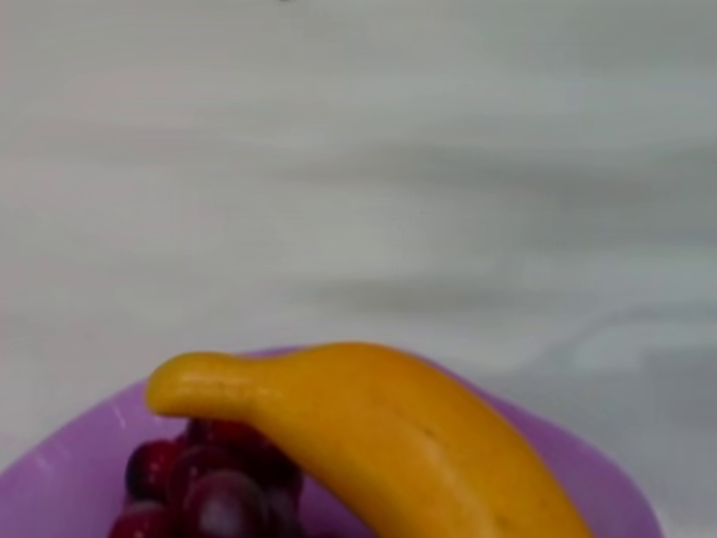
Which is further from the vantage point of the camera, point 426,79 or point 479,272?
point 426,79

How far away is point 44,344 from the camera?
0.360 m

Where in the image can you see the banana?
(434,479)

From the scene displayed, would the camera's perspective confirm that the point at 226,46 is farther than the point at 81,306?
Yes

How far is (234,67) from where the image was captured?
1.534 feet

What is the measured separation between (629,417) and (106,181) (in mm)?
253

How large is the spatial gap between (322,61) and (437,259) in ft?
0.493

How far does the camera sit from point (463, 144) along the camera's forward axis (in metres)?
0.397

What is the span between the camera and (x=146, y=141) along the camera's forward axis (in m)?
0.438

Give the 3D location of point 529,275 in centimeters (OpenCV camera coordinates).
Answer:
(6.3, 0.2, 34.3)

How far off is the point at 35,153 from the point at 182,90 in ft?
0.257

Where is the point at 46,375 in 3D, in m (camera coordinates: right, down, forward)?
(-0.119, 0.041, 0.349)

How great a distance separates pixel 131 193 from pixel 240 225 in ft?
0.201

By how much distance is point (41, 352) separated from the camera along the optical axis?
14.05 inches

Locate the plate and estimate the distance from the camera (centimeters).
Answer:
(11,525), 26.3 centimeters

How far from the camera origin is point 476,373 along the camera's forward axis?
318mm

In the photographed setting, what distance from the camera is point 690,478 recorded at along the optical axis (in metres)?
0.281

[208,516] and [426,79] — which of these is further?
[426,79]

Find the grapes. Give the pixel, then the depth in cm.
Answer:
(208, 519), 20.0 cm

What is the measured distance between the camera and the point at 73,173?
0.432 metres
